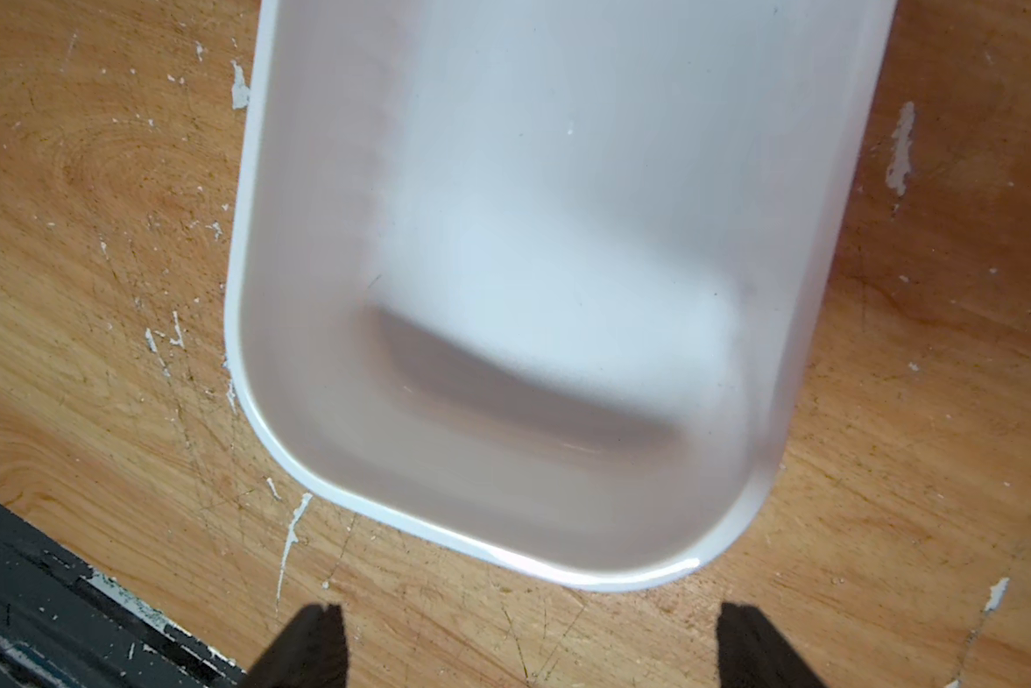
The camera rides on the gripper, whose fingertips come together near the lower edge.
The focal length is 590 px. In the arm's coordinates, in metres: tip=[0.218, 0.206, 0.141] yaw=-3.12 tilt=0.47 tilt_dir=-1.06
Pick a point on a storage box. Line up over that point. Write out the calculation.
Storage box: at (567, 158)
Going straight down, the gripper lands at: (627, 436)
Gap right in the image ≈ -0.023 m
Gap up in the image ≈ 0.097 m
Image right, in the arm's axes = (cos(yaw), sin(yaw)) = (cos(-3.12), sin(-3.12)) = (-1.000, -0.022)
Image up, in the arm's axes = (-sin(yaw), cos(yaw)) = (0.022, -1.000)
Move = gap right × image right + gap up × image up = -0.023 × (-1.000, -0.022) + 0.097 × (0.022, -1.000) = (0.025, -0.096) m
Goal = tip + move = (0.218, 0.206) + (0.025, -0.096) = (0.243, 0.110) m
Distance to move = √(0.025² + (-0.096)²) = 0.099 m
Lined up before moving (within 0.02 m)? 0.099 ≥ 0.02, so no
